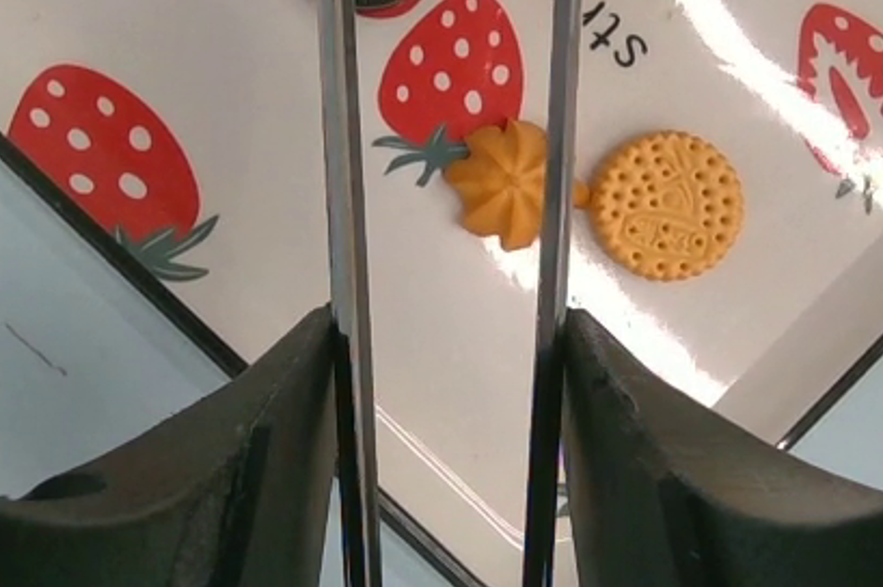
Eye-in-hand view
Making a two-panel strip of the round orange cookie at [663, 193] and the flower-shaped orange cookie at [501, 180] arranged as they are in the photo, which panel goes on the right, the round orange cookie at [663, 193] or the flower-shaped orange cookie at [501, 180]? the round orange cookie
As seen from the camera, a string stretched from the gripper to the round orange cookie at [663, 193] would run in which direction, right or left? right
